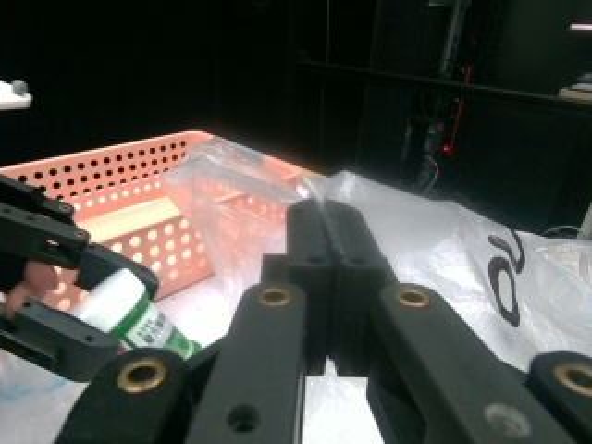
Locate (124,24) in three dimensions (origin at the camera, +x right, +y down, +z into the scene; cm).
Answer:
(-47.2, -54.4, 109.3)

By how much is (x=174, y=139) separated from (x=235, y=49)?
105.3 centimetres

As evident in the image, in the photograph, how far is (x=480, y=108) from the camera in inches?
69.06

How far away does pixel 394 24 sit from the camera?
136.7 centimetres

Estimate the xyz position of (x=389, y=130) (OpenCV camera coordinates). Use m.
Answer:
(0.370, -0.363, 1.601)

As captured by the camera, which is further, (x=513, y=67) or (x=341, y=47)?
(x=513, y=67)

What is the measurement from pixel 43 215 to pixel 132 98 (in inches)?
43.29

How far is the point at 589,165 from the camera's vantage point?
142.2 centimetres

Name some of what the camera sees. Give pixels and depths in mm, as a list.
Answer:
- basket (108,163): 474 mm
- bottle (128,309): 164 mm

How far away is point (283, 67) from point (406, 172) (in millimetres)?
838

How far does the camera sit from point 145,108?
122.1 cm

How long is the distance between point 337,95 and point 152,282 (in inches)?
53.55

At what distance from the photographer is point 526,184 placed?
163.0 cm

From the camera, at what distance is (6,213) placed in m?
0.183

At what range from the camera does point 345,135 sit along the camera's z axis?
4.867ft

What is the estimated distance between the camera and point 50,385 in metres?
0.269

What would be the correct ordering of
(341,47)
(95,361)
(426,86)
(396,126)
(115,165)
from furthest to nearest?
1. (396,126)
2. (341,47)
3. (426,86)
4. (115,165)
5. (95,361)

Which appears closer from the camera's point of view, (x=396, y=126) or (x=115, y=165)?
(x=115, y=165)
